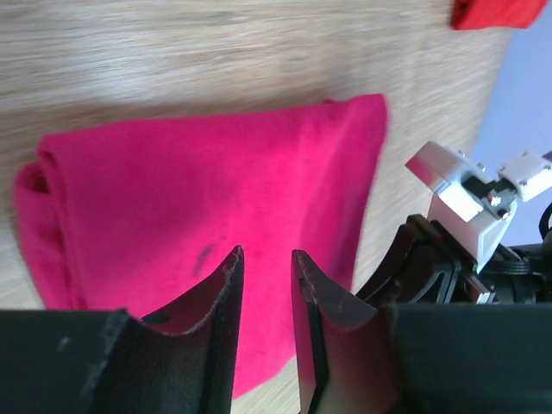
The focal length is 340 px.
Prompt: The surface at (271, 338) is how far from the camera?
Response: 0.247 metres

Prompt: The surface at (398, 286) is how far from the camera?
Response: 0.229 metres

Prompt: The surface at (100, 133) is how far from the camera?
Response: 0.118 metres

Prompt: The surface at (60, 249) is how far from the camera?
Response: 0.126 metres

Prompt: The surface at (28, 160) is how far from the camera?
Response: 0.124 metres

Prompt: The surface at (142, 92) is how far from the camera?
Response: 0.144 metres

